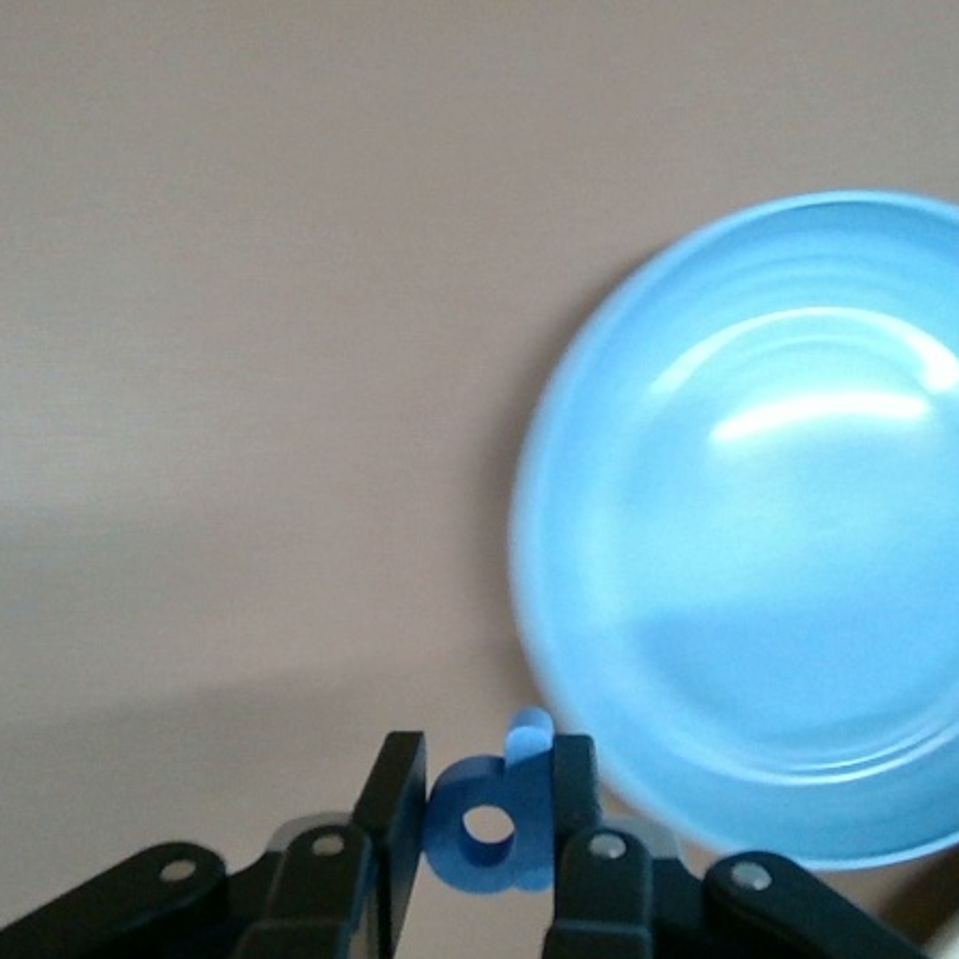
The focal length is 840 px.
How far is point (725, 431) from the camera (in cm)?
25.5
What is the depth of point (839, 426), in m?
0.259
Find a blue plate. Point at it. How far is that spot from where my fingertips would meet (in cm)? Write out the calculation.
Where the fingertips would meet: at (487, 806), depth: about 16.4 cm
Blue plate: at (837, 540), depth: about 26.1 cm
Ahead = object depth - fingertip depth = 26.1 - 16.4 = 9.7 cm
Right of the fingertips: about 10.4 cm
Down from the fingertips: about -4.7 cm
Distance = sqrt(ahead^2 + right^2 + down^2) = sqrt(9.7^2 + 10.4^2 + (-4.7)^2) = 15.0 cm
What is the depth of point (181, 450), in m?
0.243
